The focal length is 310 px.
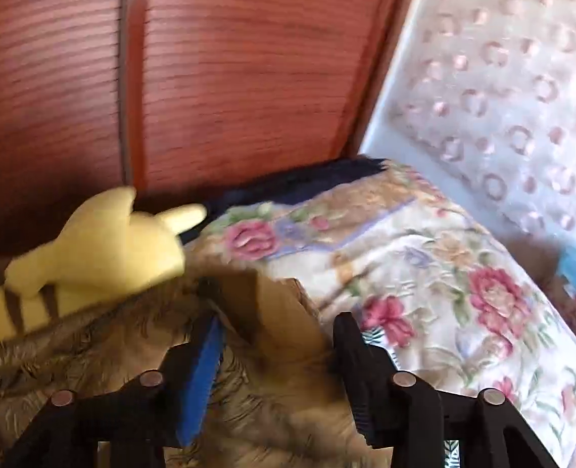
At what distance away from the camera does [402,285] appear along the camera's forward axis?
0.720 meters

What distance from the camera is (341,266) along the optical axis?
2.353 feet

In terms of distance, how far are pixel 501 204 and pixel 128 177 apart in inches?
60.69

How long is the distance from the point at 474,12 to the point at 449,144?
0.741 m

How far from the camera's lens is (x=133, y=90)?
1.605 ft

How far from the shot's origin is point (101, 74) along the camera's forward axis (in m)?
0.435

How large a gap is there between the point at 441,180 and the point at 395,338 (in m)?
1.151

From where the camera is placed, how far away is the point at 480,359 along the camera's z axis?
610 millimetres

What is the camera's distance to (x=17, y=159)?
404mm

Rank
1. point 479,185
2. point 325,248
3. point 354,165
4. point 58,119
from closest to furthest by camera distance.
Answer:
point 58,119, point 325,248, point 354,165, point 479,185

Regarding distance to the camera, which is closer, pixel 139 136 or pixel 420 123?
pixel 139 136

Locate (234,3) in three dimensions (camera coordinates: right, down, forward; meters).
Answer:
(-0.102, -0.454, 0.493)

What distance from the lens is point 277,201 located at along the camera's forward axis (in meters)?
0.787

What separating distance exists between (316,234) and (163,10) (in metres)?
0.588

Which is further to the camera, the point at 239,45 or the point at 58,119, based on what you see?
the point at 239,45

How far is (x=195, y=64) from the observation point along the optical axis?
0.540 m

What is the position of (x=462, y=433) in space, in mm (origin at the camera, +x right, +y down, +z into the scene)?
(50, 56, 66)

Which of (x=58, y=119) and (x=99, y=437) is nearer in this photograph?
(x=99, y=437)

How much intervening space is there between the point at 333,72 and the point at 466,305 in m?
0.727

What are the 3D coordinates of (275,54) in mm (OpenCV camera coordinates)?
(-26, -414, 643)

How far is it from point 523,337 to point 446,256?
0.346m

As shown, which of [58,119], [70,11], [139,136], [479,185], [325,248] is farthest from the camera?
[479,185]

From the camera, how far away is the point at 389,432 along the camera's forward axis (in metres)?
0.067
